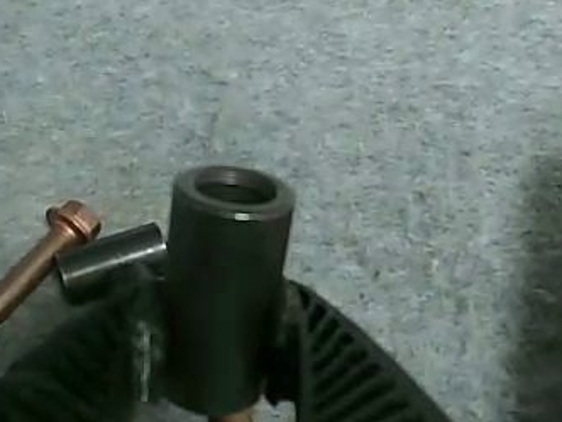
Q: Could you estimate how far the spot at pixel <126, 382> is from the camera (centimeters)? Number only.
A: 10.5
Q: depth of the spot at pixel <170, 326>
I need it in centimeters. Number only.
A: 12.2
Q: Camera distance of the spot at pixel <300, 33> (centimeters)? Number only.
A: 35.5
